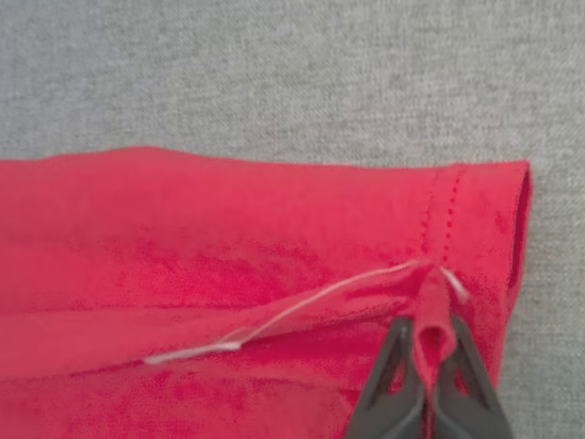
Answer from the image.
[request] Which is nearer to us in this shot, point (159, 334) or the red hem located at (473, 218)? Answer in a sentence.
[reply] Comparing point (159, 334) with the red hem located at (473, 218), the nearer to the camera is the red hem located at (473, 218).
